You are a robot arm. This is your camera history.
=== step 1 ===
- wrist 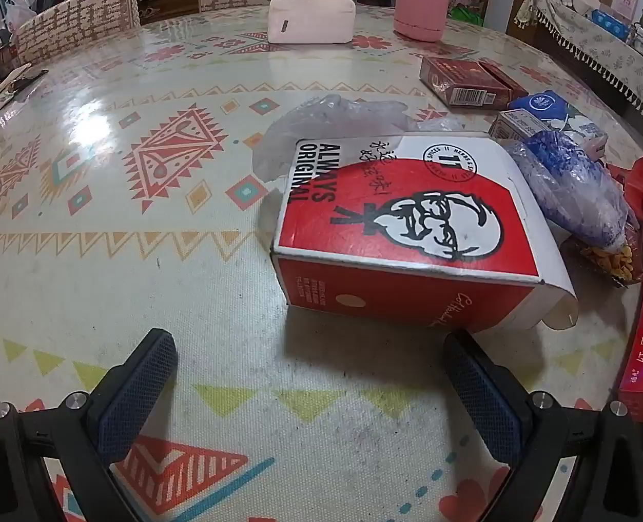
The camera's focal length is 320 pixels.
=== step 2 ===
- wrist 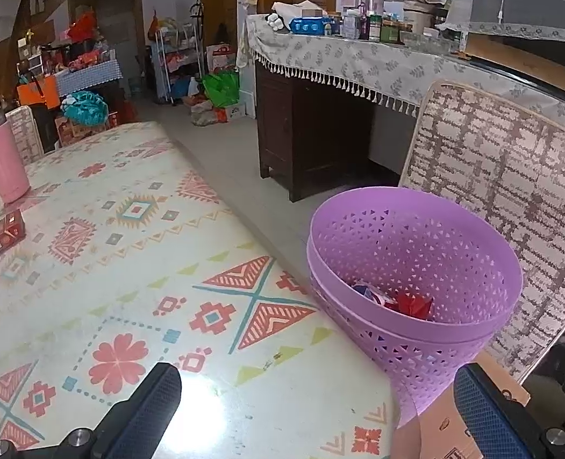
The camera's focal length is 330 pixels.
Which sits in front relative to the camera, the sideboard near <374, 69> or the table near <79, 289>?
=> The table is closest.
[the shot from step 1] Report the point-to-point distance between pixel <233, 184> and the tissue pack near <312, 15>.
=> 23.4 centimetres
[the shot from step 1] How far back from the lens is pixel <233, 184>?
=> Roughly 16.2 centimetres.
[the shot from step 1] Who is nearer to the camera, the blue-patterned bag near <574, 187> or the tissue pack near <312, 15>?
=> Pretty sure it's the blue-patterned bag.
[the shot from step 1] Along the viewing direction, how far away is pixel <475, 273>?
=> Looks like 7.9 centimetres.
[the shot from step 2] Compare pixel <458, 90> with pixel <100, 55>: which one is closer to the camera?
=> Pixel <458, 90> is closer.
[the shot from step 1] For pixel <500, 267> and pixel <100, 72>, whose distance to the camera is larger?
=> Probably pixel <100, 72>.
